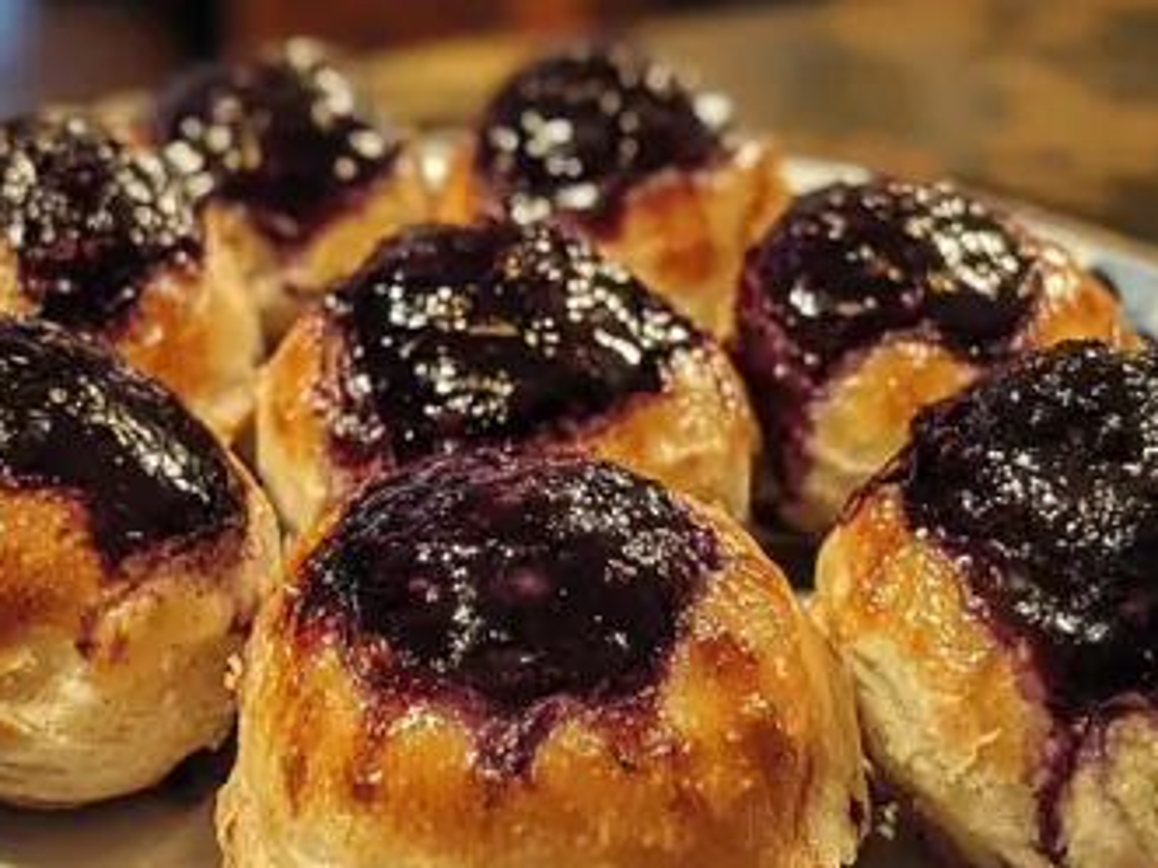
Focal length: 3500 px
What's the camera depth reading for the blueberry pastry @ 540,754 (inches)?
14.7 inches.
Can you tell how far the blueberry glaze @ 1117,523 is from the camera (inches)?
15.2 inches.
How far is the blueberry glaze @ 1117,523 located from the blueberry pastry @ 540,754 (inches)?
2.7 inches.
